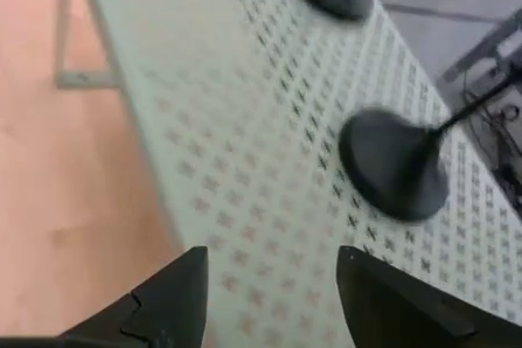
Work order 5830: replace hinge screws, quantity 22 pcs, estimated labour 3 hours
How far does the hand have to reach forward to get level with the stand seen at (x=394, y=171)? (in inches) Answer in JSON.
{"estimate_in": 3.1}
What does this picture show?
It shows a pale perforated surface with black round-based objects on it, seen from above a gripper's two dark fingers.
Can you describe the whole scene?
A light-coloured surface with a pattern of small holes or marks runs diagonally across the view, with a black round-based object on it and part of another dark object at the top. A blurry pinkish-tan floor is visible to the left, and some dark cables or equipment are at the right. Two dark gripper fingers reach in from the bottom edge.
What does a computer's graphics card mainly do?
A graphics card mainly renders the images that are sent to the display.
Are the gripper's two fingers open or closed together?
The gripper's fingers are open, with a gap between them.
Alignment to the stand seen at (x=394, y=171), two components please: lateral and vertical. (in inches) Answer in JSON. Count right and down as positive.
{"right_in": 2.6, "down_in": -0.2}
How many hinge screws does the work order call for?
The work order calls for 22 pcs of hinge screws.
